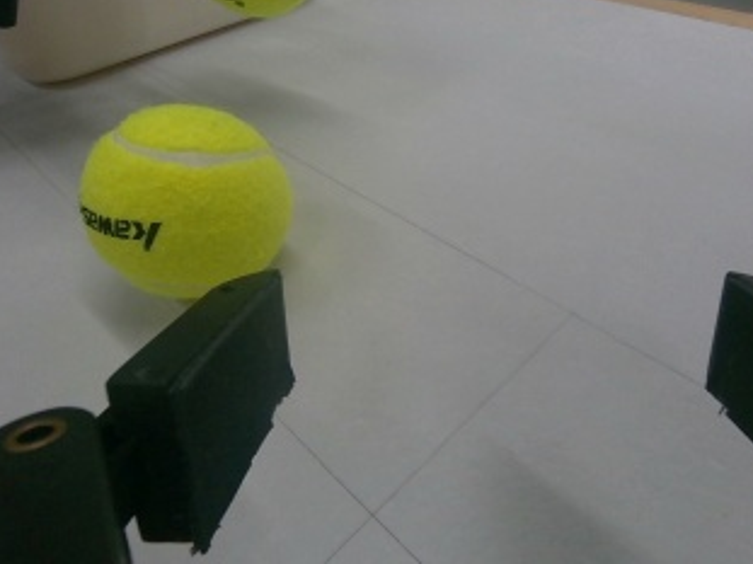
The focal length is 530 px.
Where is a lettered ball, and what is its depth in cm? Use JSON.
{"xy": [185, 199], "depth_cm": 15.8}
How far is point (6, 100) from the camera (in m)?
0.330
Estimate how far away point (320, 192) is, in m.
0.245
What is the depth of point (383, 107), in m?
0.303
